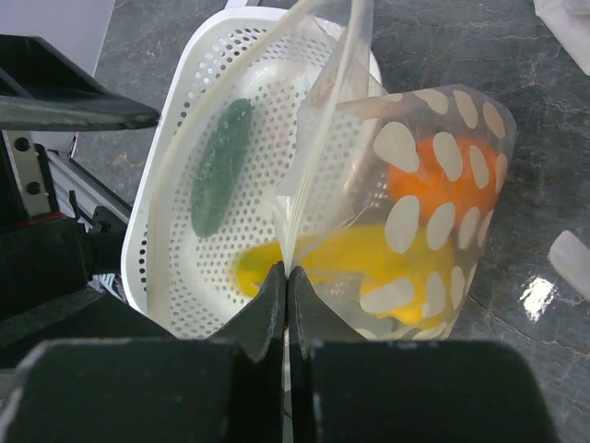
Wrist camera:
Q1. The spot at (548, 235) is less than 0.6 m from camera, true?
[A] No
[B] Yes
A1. B

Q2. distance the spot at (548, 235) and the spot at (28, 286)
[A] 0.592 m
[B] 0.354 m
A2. B

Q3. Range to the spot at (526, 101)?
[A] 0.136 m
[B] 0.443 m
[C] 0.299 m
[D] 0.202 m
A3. C

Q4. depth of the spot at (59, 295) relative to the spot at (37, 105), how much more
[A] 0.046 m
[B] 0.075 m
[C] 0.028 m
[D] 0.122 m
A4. B

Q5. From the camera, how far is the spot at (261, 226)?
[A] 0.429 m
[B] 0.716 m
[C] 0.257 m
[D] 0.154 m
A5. A

